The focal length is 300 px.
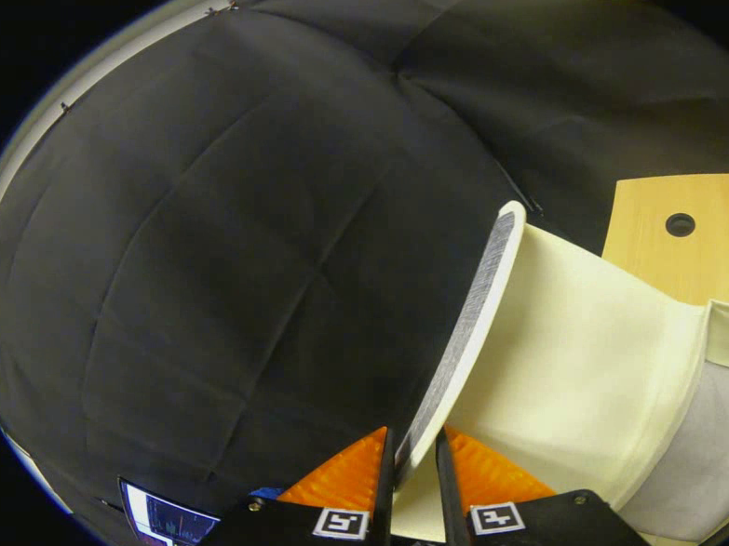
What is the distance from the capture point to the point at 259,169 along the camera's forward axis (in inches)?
23.31

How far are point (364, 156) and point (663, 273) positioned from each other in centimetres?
64.5

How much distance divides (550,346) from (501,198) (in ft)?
2.39

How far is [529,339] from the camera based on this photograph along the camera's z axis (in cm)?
14.6

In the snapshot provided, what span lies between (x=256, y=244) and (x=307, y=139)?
0.28 meters

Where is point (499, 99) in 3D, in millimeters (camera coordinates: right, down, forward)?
(282, -477, 548)

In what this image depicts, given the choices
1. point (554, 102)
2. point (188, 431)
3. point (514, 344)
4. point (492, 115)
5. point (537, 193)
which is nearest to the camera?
point (514, 344)

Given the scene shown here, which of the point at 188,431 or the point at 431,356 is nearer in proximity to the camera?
the point at 188,431

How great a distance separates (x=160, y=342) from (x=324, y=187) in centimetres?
50.7

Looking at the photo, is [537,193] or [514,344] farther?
[537,193]

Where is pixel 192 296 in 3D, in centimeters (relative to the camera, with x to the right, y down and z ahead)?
(-35.0, 4.1, 54.7)

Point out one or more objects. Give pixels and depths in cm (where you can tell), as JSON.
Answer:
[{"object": "cream storage box", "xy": [599, 371], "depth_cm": 13.8}, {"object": "wooden worktop", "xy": [725, 240]}]

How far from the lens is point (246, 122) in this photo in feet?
1.89

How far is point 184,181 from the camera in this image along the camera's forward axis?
21.27 inches

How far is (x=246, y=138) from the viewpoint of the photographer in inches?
22.76

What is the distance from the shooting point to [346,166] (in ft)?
2.12

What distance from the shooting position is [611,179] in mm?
513

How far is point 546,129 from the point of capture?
538 millimetres
